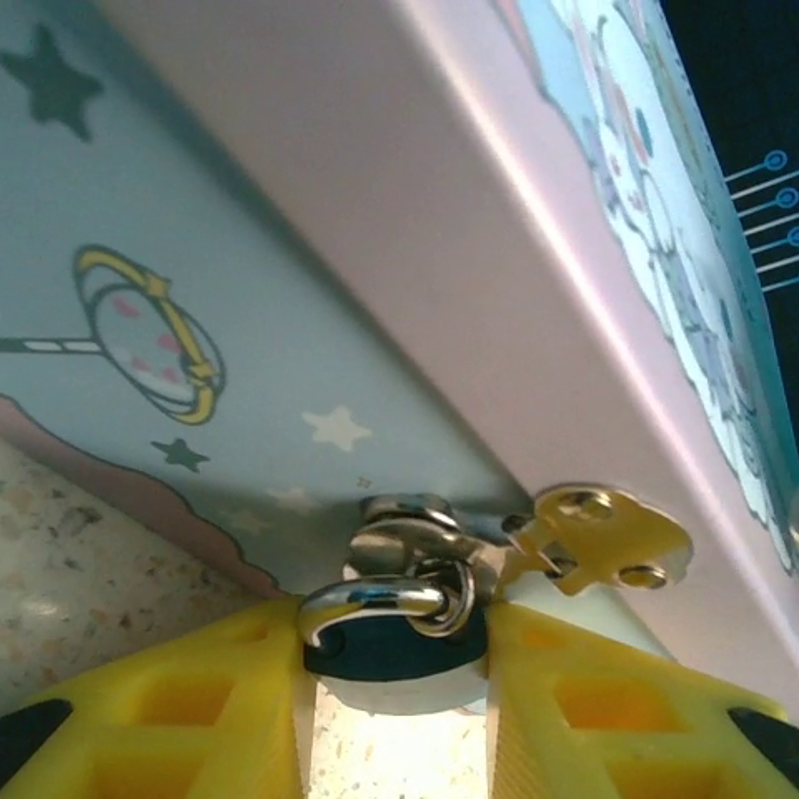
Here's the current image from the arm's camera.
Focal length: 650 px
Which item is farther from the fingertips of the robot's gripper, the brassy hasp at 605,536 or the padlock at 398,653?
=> brassy hasp
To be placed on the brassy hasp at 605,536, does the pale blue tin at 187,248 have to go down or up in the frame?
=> down
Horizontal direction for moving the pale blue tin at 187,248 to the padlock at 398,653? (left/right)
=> right
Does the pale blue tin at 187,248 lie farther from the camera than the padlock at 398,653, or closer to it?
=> closer
